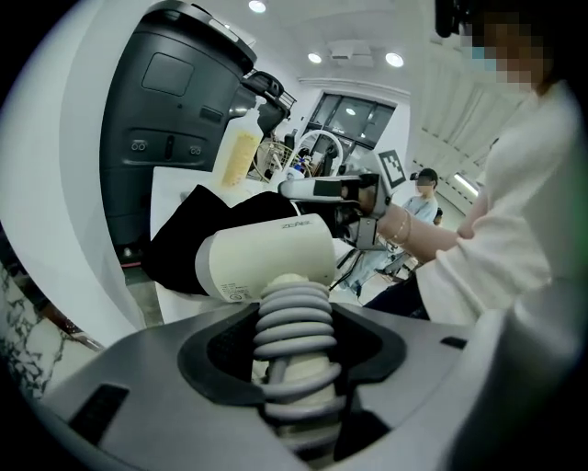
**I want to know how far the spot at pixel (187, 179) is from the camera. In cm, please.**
The depth is 33.8 cm.

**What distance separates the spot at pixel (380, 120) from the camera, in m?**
Maybe 3.542 m.

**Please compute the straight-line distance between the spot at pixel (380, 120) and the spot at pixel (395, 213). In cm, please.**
About 594.2 cm.

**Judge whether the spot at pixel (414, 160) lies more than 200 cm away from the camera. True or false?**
true

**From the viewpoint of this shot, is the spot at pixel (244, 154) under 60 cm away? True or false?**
true

